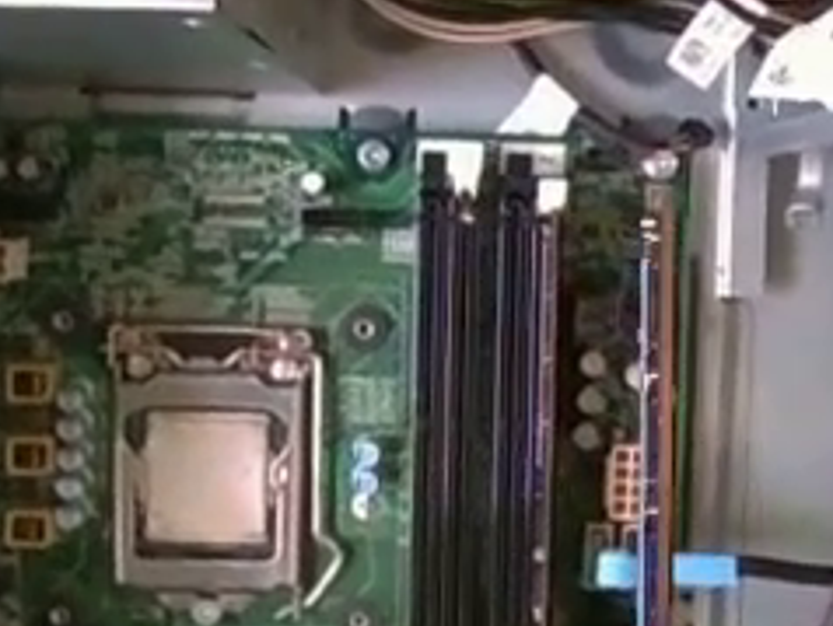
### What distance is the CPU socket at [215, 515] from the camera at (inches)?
13.6 in

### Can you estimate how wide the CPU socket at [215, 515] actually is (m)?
0.050 m

